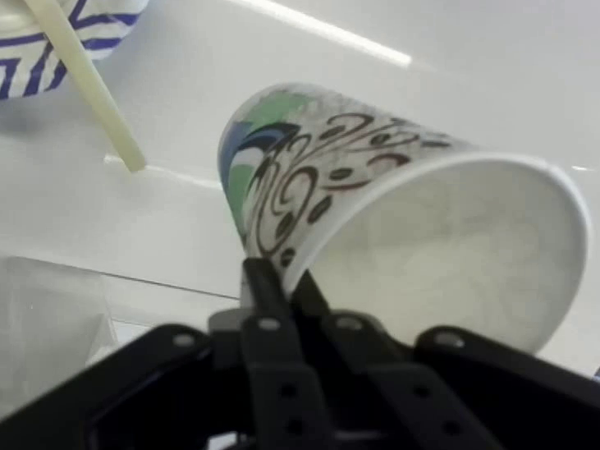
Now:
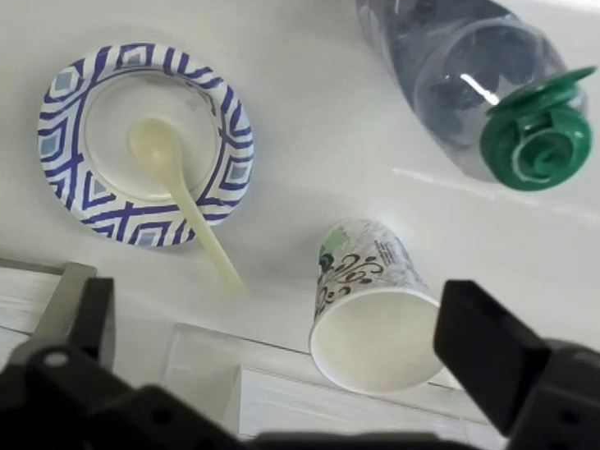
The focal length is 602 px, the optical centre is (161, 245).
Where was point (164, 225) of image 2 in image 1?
[9, 63]
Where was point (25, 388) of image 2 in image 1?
on the gripper
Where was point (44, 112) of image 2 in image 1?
out of view
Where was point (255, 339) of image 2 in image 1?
[126, 274]
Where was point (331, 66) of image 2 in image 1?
out of view
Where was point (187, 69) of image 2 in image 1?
out of view
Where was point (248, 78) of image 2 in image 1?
out of view
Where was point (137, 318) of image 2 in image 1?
out of view
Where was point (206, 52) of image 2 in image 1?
out of view
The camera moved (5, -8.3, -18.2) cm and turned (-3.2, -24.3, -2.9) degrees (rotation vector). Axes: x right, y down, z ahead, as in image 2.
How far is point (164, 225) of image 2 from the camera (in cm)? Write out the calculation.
Match in image 1: (9, 63)
Lens distortion: small
Without the rotation = (9, 63) rotated by (3.2, 24.3, 2.9) degrees = (279, 27)
Disparity in y = 27 - 225 = -198 px
Pixels from centre = 27 - 245 = -218 px
Depth = (focal length * move down - pixels from centre * move ahead) / disparity = (602 * (-8.3) - (-218) * (-18.2)) / (-198) = (-4996.6 - 3967.6) / (-198) = -8964.2 / (-198) = 45.3 cm
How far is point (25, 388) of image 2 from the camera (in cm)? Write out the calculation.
Match in image 1: it moves with the camera, so can't triangulate
Depth by eye: about 11.2 cm
